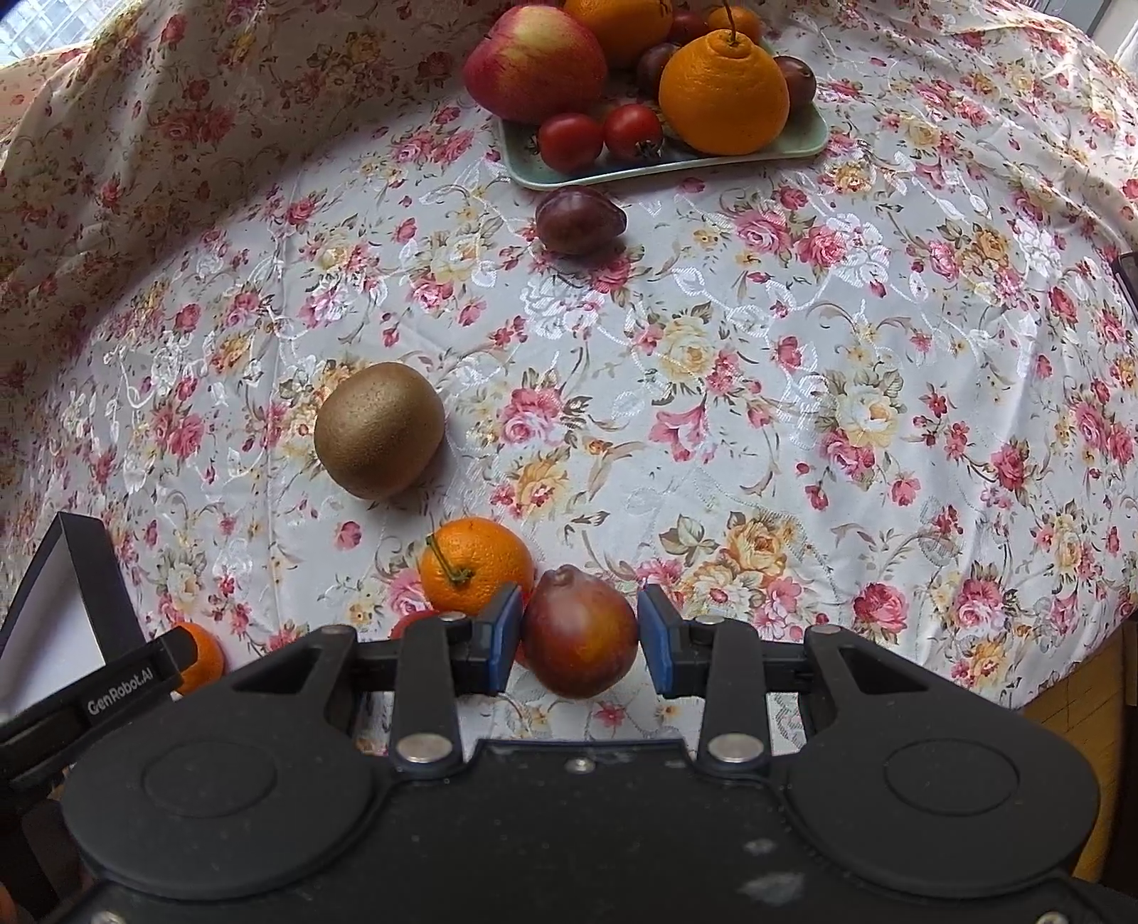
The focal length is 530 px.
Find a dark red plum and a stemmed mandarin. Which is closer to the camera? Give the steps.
Dark red plum: pixel (577, 633), depth ≈ 12.2 cm
Stemmed mandarin: pixel (476, 565), depth ≈ 18.9 cm
Depths: 12.2 < 18.9
Closer to the camera: dark red plum
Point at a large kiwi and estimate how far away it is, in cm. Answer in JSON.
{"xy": [379, 439], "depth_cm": 19.5}
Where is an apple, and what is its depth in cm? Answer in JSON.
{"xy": [535, 60], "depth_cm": 20.4}
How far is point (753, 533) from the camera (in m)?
0.210
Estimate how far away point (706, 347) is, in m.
0.228
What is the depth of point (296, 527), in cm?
23.3
